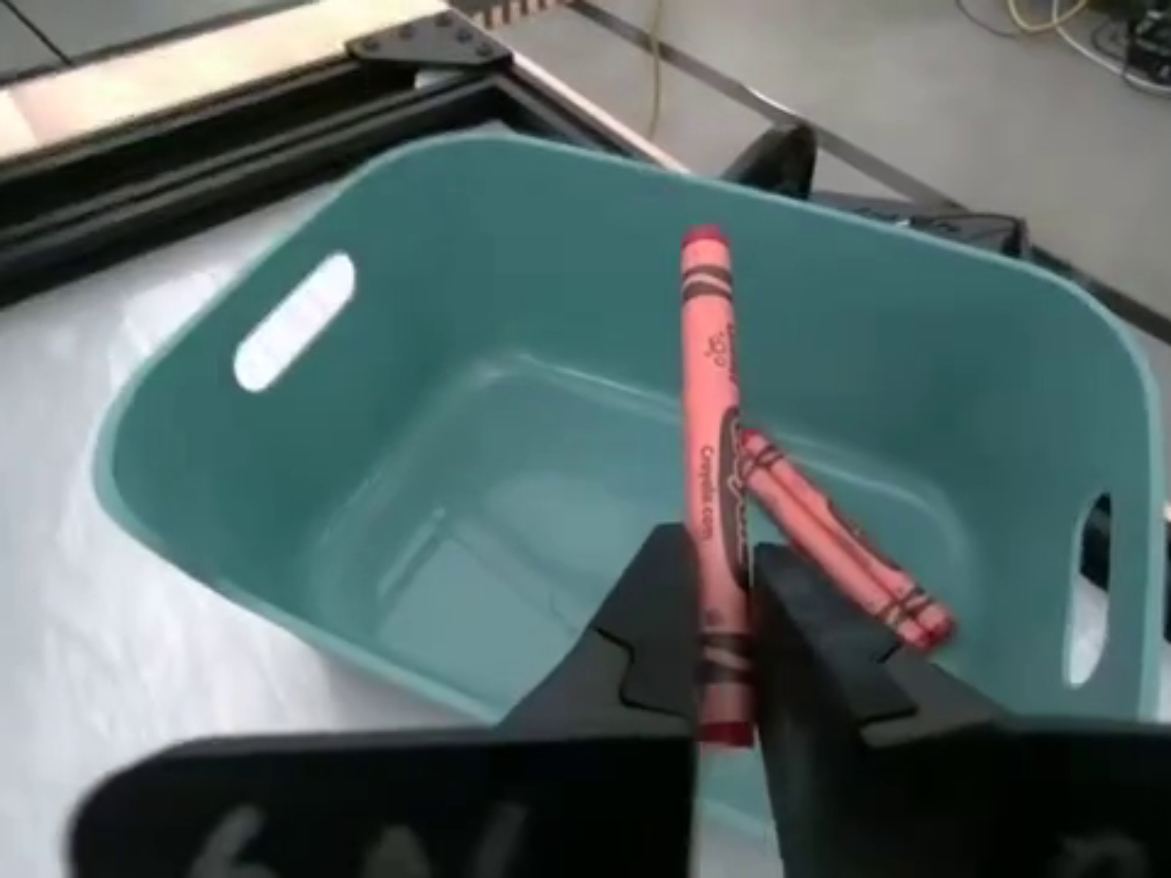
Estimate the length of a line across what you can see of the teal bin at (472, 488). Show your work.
Real size ≈ 21.3 cm
Edge pixels: (103, 425), (1160, 425)
Size in pixels = 1160 - 103 = 1057 px
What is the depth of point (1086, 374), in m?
0.186
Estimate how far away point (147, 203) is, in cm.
31.0
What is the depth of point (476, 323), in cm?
25.6
